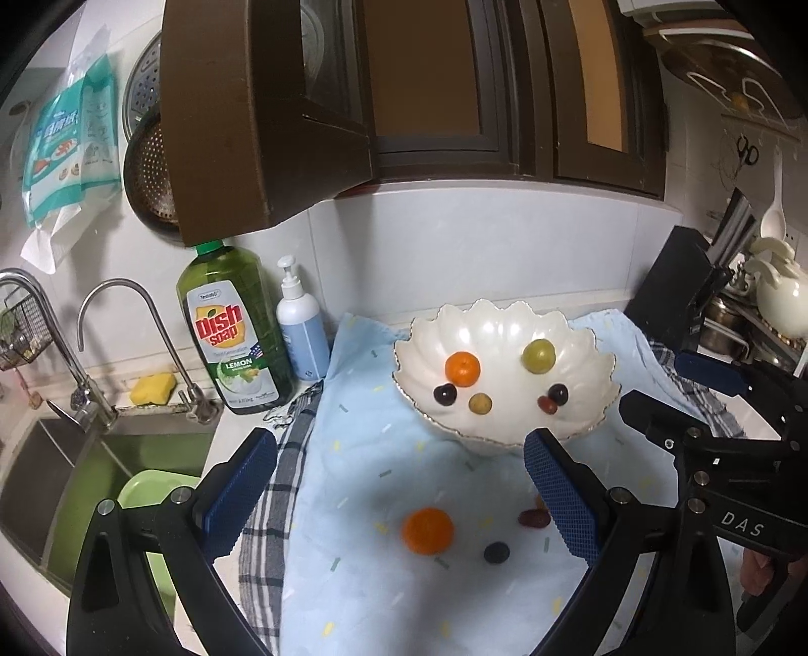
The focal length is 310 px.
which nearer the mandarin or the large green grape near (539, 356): The mandarin.
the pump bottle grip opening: 2.2 inches.
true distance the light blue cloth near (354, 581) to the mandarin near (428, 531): 3.2 inches.
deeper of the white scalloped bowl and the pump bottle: The white scalloped bowl.
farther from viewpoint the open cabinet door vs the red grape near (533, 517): The red grape.
